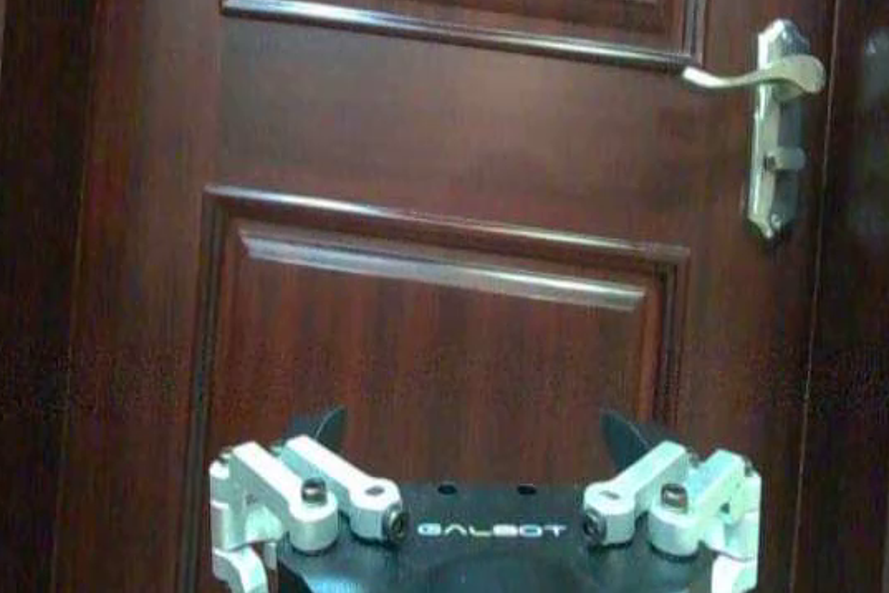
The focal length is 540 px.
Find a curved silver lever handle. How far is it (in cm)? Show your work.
Position in the image: (798, 73)
Edges: (682, 76), (825, 76)
Apparent size = 825 - 682 = 143 px
Real size ~ 11.9 cm
Depth = focal length * real size / apparent size = 540 * 11.9 / 143 = 44.9 cm
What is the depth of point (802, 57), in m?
0.448
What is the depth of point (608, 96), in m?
0.501
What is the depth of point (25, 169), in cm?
43.5
